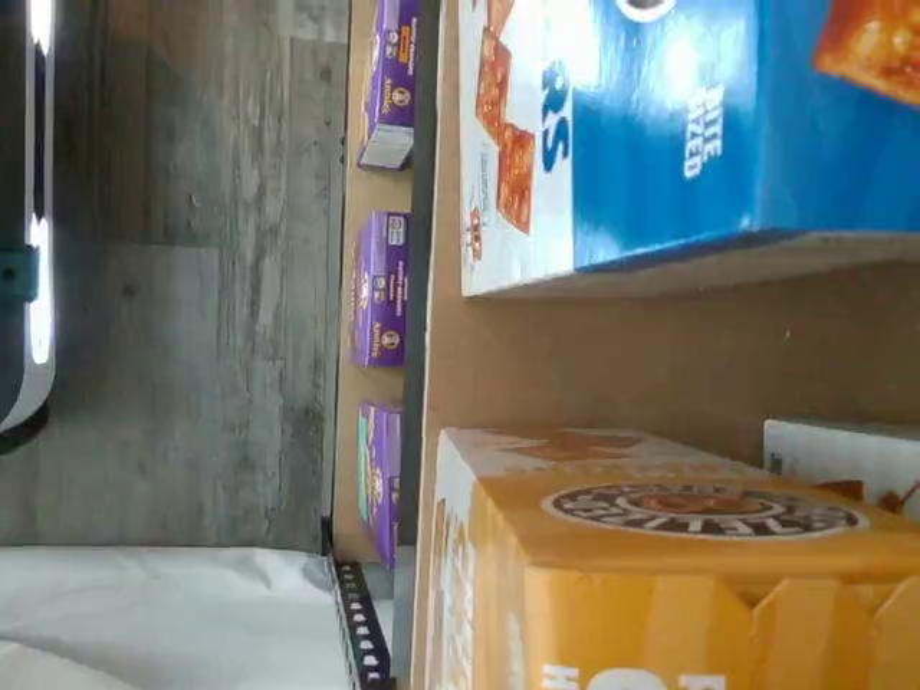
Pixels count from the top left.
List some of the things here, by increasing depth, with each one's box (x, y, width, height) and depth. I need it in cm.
1. blue snack box: [460, 0, 460, 295]; 16.2 cm
2. white box: [763, 420, 157, 100]; 27.9 cm
3. black perforated metal rail: [391, 0, 50, 687]; 36.6 cm
4. black perforated metal rail: [329, 558, 66, 132]; 66.7 cm
5. purple snack box: [351, 211, 59, 156]; 77.0 cm
6. purple snack box: [358, 0, 62, 170]; 77.1 cm
7. purple snack box: [361, 402, 40, 167]; 79.6 cm
8. white sheet: [0, 548, 348, 142]; 93.9 cm

